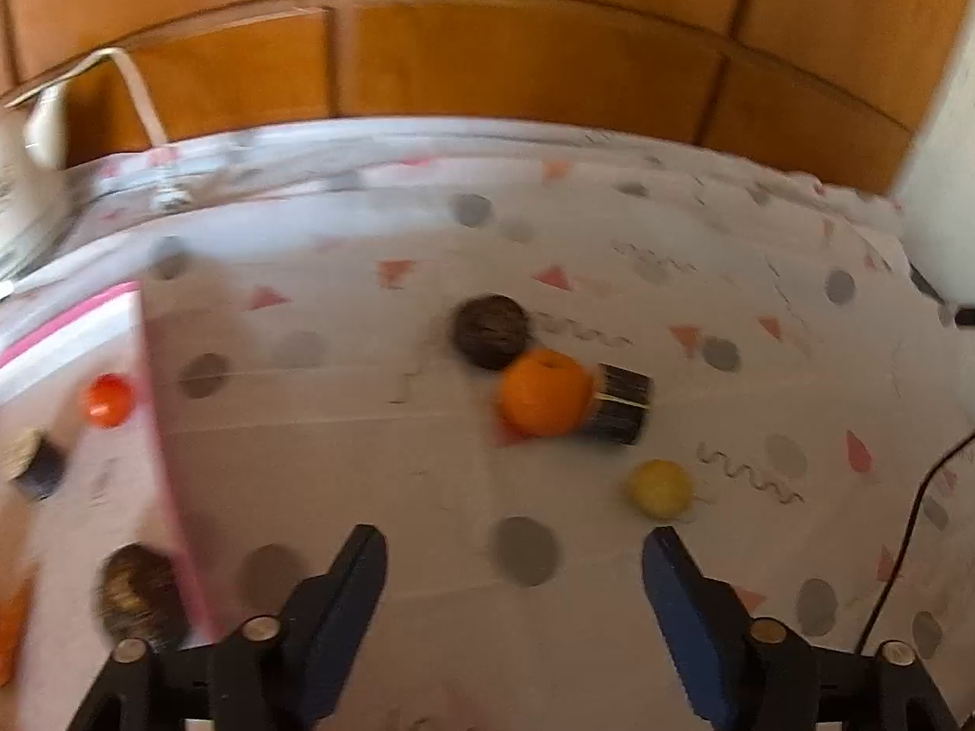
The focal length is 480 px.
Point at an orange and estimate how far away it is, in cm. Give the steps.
Position in the image: (545, 387)
Edge pixels: (501, 378), (586, 409)
Apparent span = sqrt((586 - 501)**2 + (409 - 378)**2) = 90 px
Actual span ~ 4.1 cm
Distance from the camera = focal length * actual span / apparent span = 480 * 4.1 / 90 = 21.9 cm
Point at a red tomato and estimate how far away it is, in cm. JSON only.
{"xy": [109, 398], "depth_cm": 17.5}
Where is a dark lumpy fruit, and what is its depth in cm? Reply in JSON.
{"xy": [135, 592], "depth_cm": 12.1}
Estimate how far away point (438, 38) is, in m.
0.34
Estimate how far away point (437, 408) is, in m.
0.23
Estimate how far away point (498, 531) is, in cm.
19.5
